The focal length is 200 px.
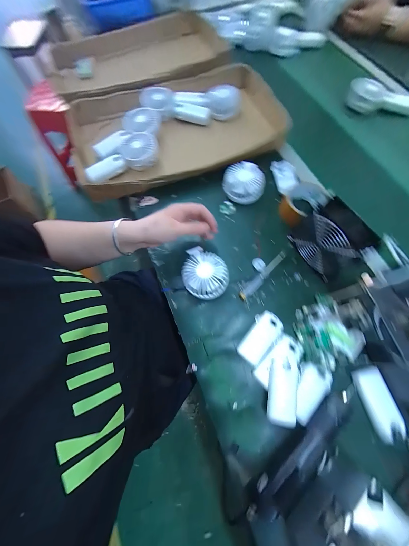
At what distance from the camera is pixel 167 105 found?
1.727ft

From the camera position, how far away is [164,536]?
2.510ft

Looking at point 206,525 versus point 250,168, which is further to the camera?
point 206,525

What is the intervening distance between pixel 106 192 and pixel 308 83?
1049mm

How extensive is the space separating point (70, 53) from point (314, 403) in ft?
3.46

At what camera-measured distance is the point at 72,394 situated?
7.79 inches

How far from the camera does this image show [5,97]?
103.8 centimetres

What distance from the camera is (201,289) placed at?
369 millimetres

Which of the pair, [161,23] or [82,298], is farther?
[161,23]

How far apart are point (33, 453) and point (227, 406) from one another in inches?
10.31

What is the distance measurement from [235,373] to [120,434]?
0.20m

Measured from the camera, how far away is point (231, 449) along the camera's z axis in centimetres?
31.1

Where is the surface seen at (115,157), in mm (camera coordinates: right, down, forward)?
(-209, -270, 458)

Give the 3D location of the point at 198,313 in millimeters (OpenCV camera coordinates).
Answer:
(-11, 82, 392)

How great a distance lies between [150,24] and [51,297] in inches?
33.14

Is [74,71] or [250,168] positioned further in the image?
[74,71]

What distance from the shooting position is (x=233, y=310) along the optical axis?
0.39 meters

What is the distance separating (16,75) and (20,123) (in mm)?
240

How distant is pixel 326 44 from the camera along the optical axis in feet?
2.29

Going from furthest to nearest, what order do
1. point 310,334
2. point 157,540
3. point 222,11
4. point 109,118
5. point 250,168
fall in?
point 157,540 > point 222,11 > point 109,118 > point 250,168 > point 310,334

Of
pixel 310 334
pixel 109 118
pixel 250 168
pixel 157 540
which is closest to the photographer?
pixel 310 334

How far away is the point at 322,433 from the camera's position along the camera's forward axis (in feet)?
0.96

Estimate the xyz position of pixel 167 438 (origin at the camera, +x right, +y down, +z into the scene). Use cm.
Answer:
(-18.1, 79.8, 94.4)
